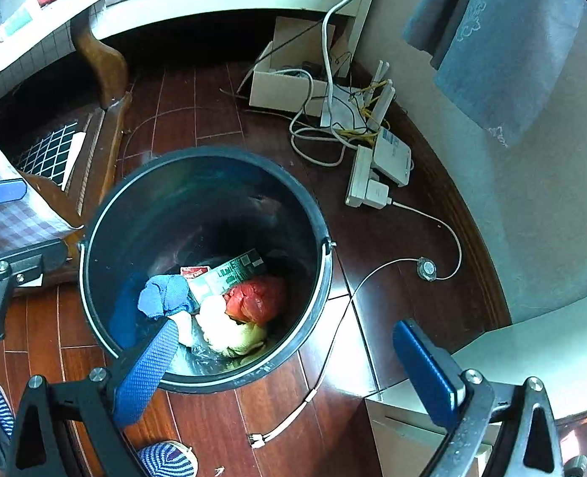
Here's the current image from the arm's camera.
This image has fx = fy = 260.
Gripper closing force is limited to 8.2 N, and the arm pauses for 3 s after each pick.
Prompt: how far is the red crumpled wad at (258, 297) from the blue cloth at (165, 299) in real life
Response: 12.3 cm

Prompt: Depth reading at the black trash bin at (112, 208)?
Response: 22.2 cm

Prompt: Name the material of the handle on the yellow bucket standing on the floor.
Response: The bucket is black, not yellow.

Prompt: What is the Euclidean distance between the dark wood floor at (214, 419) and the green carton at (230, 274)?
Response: 24.9 cm

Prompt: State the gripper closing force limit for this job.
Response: 8.2 N

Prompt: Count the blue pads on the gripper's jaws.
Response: Two

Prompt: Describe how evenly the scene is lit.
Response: The lighting is uneven, with glare on the floor and deep shadow under the furniture at the top.

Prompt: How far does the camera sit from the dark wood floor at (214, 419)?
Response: 33.4 cm

